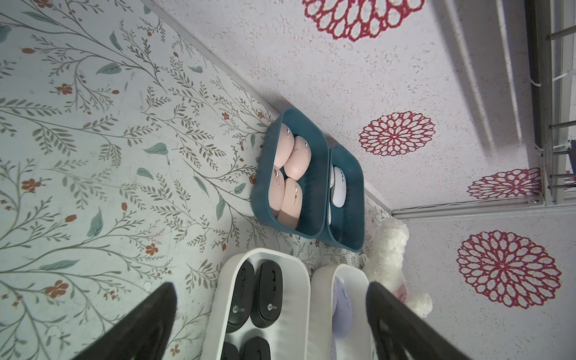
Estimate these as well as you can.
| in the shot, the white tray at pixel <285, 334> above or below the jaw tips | below |
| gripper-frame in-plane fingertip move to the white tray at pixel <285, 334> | right: 2.0 centimeters, down: 31.1 centimeters |
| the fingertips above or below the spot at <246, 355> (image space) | above |
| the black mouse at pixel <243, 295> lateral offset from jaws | left: 4.7 centimeters |
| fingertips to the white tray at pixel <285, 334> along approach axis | 14.2 centimeters |
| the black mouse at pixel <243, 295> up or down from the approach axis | down |
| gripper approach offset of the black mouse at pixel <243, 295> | 13.4 centimeters |
